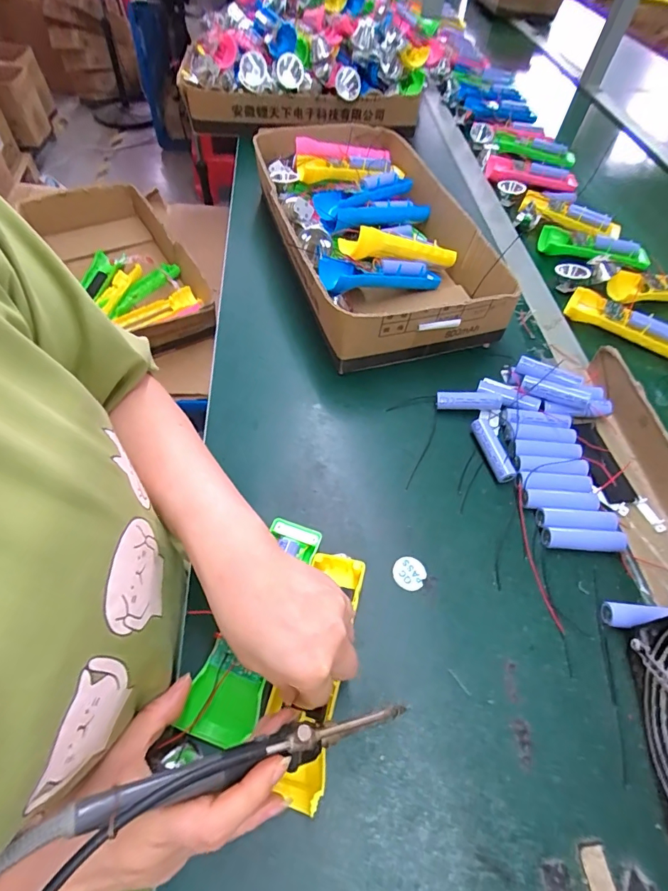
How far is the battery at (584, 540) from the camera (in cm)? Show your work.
Endpoints: (541, 539), (627, 542)
Actual span: about 7.4 cm
Span in pixels = sqrt((627 - 541)^2 + (542 - 539)^2) = 86 px
Focal length: about 430 px
Distance from the camera = focal length * actual span / span in pixels = 430 * 7.4 / 86 = 37.0 cm
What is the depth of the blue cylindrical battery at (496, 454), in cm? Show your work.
Endpoints: (475, 419), (509, 482)
Actual span: about 6.9 cm
Span in pixels = sqrt((509 - 475)^2 + (482 - 419)^2) = 72 px
Distance from the camera = focal length * actual span / span in pixels = 430 * 6.9 / 72 = 41.2 cm
